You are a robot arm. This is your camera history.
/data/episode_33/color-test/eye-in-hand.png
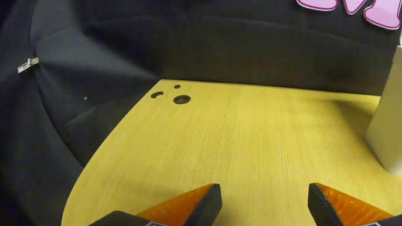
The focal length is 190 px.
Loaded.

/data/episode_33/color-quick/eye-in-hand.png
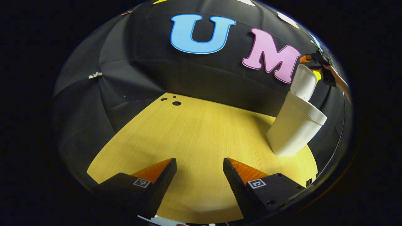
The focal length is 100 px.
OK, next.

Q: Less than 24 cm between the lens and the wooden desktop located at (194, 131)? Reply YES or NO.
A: NO
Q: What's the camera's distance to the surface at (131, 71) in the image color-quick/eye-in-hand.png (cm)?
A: 45.3 cm
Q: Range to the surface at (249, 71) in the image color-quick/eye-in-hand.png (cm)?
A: 45.3 cm
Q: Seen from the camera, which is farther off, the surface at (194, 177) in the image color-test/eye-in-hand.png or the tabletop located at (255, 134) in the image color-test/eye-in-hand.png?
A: the tabletop located at (255, 134) in the image color-test/eye-in-hand.png
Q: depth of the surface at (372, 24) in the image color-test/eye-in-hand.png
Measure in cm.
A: 30.2 cm
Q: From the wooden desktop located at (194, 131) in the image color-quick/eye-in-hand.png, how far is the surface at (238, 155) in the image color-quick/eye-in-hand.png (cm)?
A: 20.7 cm
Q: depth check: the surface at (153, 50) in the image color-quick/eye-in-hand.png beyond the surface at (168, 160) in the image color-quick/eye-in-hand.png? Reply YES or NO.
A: YES
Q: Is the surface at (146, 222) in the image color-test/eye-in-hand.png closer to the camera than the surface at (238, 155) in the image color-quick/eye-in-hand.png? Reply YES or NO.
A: YES
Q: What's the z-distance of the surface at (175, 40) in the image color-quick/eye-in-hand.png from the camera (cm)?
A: 36.3 cm
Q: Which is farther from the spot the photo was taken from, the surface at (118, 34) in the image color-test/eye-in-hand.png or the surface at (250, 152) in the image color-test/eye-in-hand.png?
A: the surface at (118, 34) in the image color-test/eye-in-hand.png
